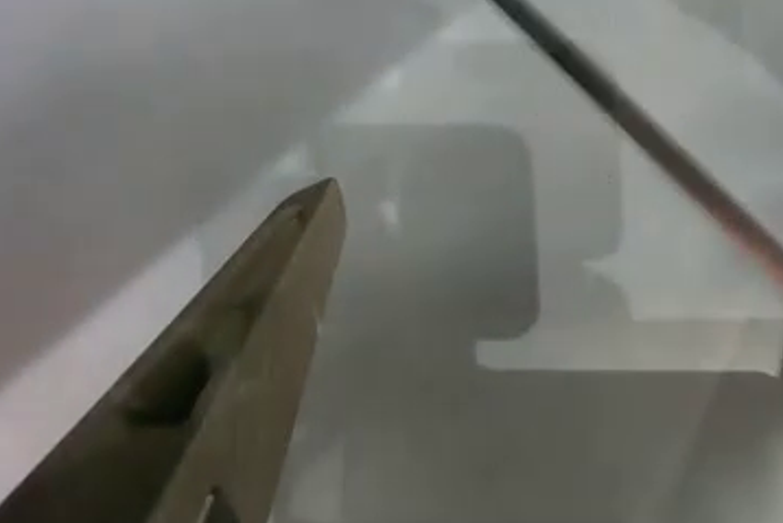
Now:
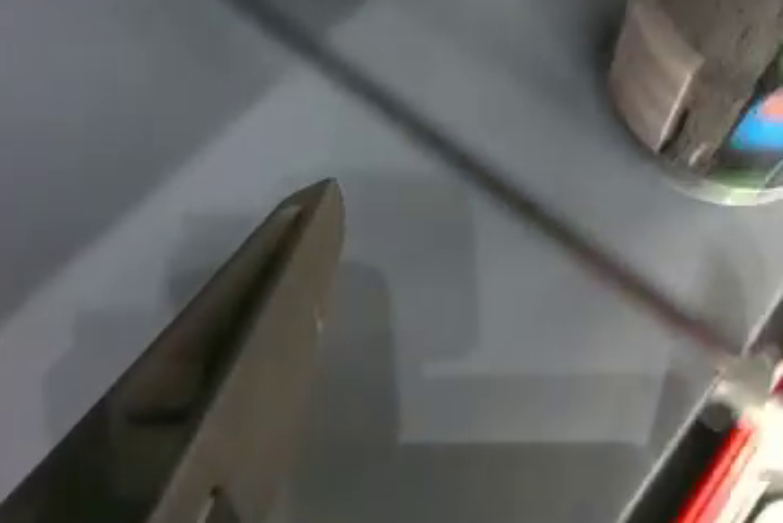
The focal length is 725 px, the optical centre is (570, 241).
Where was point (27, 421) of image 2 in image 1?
hidden
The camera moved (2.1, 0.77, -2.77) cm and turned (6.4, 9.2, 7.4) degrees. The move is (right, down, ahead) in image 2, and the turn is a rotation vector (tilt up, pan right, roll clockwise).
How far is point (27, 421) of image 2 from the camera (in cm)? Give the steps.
Match in image 1: hidden, so can't triangulate
Depth ≈ 15.3 cm
